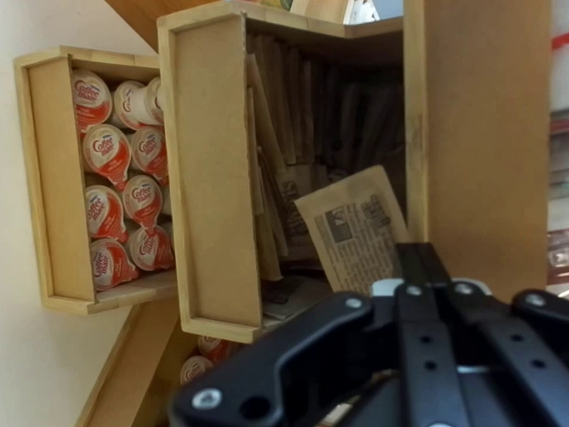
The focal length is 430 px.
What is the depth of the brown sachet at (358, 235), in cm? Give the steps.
True span ≈ 4.0 cm
Edge pixels: (317, 253), (402, 216)
Span in the image = sqrt((402 - 317)^2 + (253 - 216)^2) = 93 px
Depth = focal length * true span / span in the image = 430 * 4.0 / 93 = 18.5 cm
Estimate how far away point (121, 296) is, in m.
0.290
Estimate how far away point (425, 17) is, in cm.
16.5
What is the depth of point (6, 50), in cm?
27.3
